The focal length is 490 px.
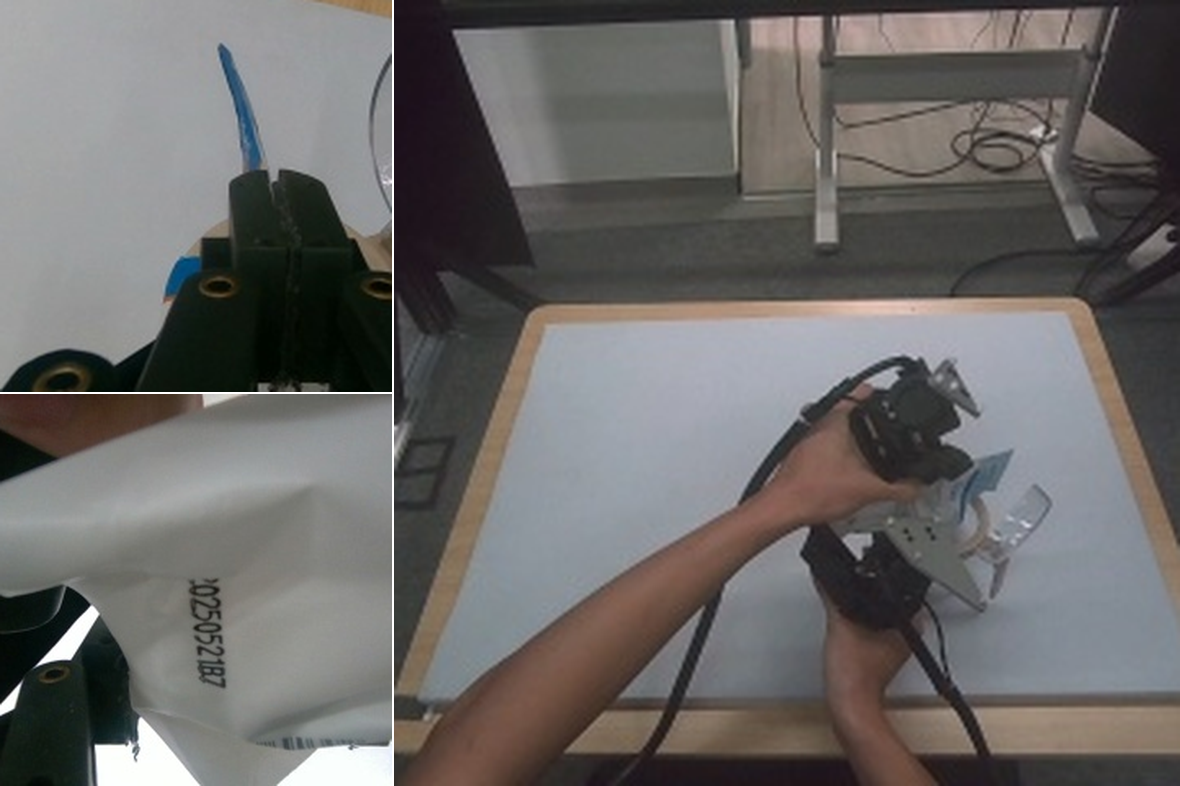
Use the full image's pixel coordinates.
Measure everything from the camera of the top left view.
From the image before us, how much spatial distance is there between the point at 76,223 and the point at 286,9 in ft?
0.642

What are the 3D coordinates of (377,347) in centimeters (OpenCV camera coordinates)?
(2.5, 2.1, 6.4)

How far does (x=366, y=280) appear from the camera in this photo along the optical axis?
8.0 cm

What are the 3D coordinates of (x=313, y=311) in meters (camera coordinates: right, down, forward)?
(0.022, 0.021, 0.087)

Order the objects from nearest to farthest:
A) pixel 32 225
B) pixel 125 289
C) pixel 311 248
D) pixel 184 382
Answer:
pixel 184 382, pixel 311 248, pixel 125 289, pixel 32 225

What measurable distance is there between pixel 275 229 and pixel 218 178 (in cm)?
19.2

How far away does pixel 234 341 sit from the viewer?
0.219 ft

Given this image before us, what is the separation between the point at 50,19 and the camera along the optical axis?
1.126 feet

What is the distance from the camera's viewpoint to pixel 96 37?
33.4cm

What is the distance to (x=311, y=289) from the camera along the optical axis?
87 millimetres

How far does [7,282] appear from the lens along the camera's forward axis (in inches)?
10.63

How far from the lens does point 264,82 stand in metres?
0.309

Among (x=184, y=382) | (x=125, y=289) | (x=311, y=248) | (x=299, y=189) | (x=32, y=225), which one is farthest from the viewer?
(x=32, y=225)

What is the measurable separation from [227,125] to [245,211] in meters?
0.202

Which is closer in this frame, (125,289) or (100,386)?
(100,386)

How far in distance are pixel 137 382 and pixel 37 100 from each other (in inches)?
10.92

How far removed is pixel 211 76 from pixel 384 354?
270mm

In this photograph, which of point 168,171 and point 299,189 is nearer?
point 299,189

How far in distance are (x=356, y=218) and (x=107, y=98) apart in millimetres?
167

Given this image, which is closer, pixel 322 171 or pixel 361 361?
pixel 361 361

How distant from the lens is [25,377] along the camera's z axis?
0.211 feet

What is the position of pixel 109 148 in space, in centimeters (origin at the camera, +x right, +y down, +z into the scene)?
(-5.0, -2.8, 29.9)

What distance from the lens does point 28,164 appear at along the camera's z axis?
0.299m
